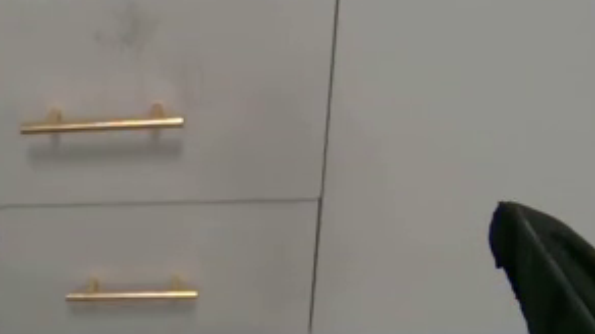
Depth reading at point column 420, row 70?
[A] 169.2cm [B] 107.8cm [C] 68.7cm
C
Can you measure point column 420, row 70 to point column 155, row 72?
[A] 46.8cm [B] 25.7cm
B
Straight-line distance, point column 375, row 45 to point column 221, row 165?
[A] 12.9cm [B] 20.0cm
B
How far is it from point column 280, row 318 over to point column 74, row 237?
[A] 30.7cm [B] 15.7cm
A
Estimate depth: point column 53, row 261.
[A] 77.8cm [B] 24.5cm [C] 13.7cm [D] 43.6cm
A
Tell me how far into the scene point column 74, row 237 sits, measured from the camera.
[A] 75.7cm [B] 151.4cm
A
